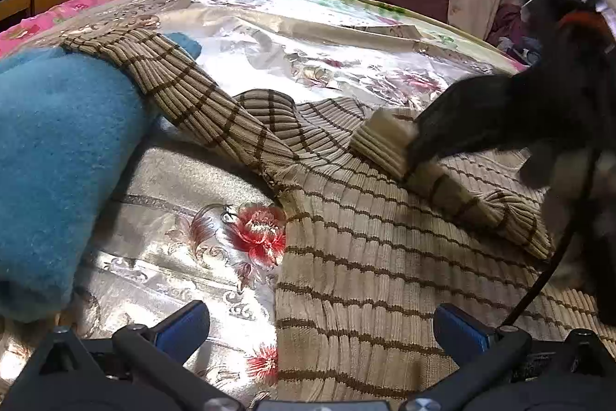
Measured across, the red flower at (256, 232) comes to 0.040 m.
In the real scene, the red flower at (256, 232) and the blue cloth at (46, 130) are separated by 0.150 m, point to point.
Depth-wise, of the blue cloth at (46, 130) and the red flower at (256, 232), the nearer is the blue cloth.
